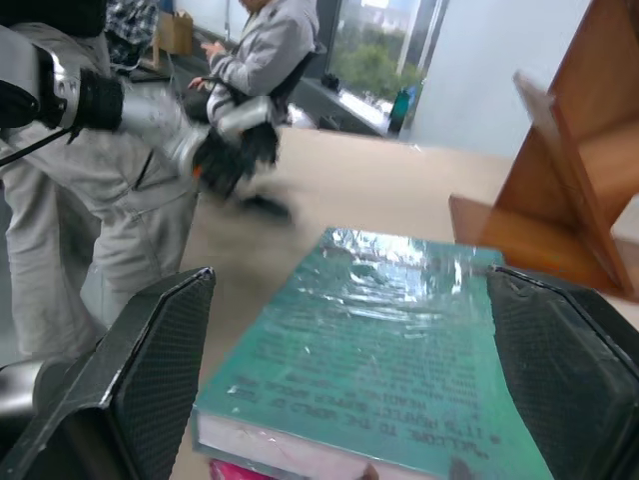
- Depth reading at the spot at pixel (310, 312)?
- 24.4 centimetres.
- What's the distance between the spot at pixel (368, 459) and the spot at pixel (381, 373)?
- 4.7 centimetres.
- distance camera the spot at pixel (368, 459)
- 15.8 centimetres.
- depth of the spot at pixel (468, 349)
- 21.8 centimetres.
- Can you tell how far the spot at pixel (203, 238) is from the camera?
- 37.9 centimetres.
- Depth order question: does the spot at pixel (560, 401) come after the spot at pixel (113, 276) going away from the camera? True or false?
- False.
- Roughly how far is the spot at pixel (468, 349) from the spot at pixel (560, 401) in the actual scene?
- 15.7 centimetres.
